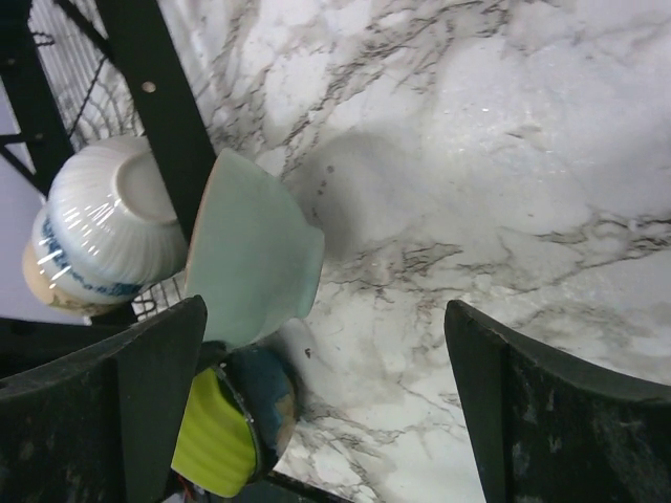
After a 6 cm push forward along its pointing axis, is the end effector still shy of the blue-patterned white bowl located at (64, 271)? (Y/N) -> Y.
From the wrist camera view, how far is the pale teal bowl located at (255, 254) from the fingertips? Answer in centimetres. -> ~6.0 cm.
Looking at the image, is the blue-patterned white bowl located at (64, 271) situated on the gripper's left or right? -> Left.
